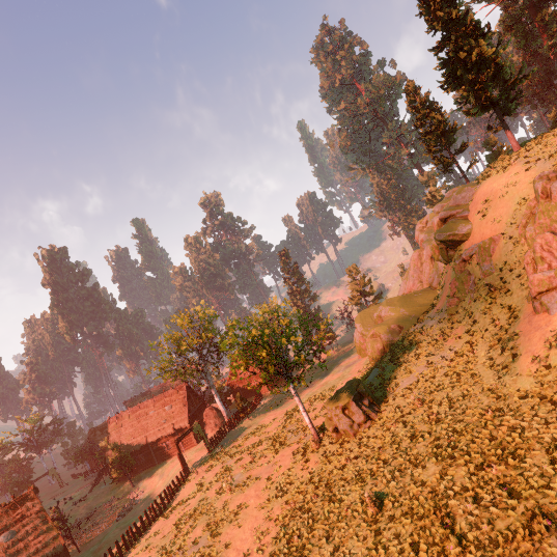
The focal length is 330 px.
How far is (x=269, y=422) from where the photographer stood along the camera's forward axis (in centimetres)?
3635

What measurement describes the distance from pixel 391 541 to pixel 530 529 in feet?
16.0

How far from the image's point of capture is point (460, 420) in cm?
1506

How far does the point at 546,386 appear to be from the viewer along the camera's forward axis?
13.2m

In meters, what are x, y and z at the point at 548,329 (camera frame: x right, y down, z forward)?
(11.96, 2.28, 14.53)

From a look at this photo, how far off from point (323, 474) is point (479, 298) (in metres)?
14.8

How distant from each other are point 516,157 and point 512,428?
2017 centimetres

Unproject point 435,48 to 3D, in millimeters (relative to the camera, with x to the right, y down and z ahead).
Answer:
(12757, -18702, 27095)

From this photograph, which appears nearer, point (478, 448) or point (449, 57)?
point (478, 448)

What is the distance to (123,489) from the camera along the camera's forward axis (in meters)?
42.6

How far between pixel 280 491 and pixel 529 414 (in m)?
14.8

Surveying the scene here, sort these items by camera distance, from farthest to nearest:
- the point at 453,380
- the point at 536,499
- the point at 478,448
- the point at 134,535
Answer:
1. the point at 134,535
2. the point at 453,380
3. the point at 478,448
4. the point at 536,499

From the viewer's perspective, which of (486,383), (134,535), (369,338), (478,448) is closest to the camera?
(478,448)

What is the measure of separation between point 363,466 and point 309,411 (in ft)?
51.9

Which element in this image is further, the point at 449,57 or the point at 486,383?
the point at 449,57

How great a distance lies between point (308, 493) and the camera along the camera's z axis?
18.6 meters

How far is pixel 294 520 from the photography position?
17390mm

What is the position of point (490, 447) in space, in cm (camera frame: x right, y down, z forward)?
(810, 650, 1252)

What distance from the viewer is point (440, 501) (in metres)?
12.1

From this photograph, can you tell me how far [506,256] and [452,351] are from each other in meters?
6.72

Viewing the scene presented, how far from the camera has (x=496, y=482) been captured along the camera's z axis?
11.1 metres

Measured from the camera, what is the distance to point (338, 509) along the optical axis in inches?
619

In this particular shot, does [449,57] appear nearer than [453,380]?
No
